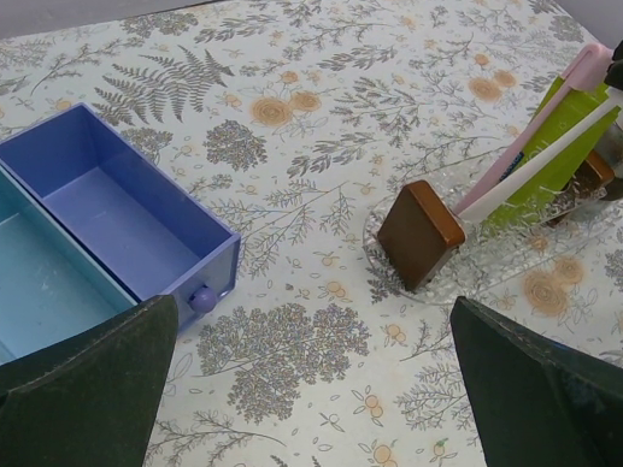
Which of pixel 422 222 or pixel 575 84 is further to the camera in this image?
pixel 422 222

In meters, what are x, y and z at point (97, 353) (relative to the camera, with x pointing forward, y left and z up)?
(0.097, 0.044, -0.025)

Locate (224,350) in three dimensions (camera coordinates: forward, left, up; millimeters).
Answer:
(347, 64, -87)

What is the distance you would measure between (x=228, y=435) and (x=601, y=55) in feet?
1.113

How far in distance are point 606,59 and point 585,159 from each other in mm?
133

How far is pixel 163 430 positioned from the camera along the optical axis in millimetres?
312

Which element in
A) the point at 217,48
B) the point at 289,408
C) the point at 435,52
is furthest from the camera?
the point at 435,52

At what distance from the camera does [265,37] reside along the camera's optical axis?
54.5cm

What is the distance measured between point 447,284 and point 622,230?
0.220m

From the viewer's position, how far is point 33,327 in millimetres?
330

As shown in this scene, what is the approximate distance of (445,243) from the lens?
33.0 centimetres

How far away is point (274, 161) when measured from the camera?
0.450m

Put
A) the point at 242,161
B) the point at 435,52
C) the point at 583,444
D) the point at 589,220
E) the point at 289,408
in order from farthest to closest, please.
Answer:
the point at 435,52, the point at 589,220, the point at 242,161, the point at 289,408, the point at 583,444

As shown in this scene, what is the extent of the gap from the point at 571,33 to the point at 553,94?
44.8cm

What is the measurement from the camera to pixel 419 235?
0.354 meters

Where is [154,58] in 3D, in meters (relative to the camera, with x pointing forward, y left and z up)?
(0.498, 0.163, 0.182)

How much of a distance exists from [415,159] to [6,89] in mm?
395

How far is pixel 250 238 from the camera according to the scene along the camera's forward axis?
1.317ft

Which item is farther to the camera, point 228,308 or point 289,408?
point 228,308

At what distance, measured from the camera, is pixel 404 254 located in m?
0.384

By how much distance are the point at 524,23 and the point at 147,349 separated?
706mm

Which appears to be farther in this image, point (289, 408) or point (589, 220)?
point (589, 220)

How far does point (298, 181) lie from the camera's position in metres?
0.442
